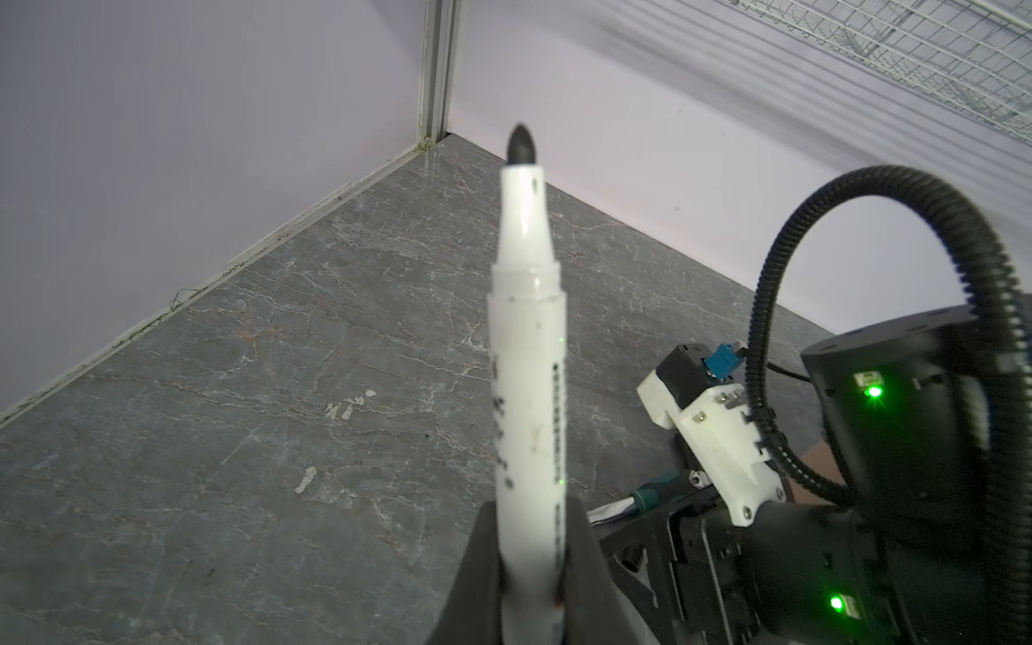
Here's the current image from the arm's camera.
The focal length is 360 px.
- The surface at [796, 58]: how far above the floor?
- 23.5 cm
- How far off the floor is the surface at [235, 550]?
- 0.0 cm
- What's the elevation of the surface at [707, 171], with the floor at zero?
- 10.0 cm
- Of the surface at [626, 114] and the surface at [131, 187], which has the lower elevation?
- The surface at [131, 187]
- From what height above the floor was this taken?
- 28.3 cm
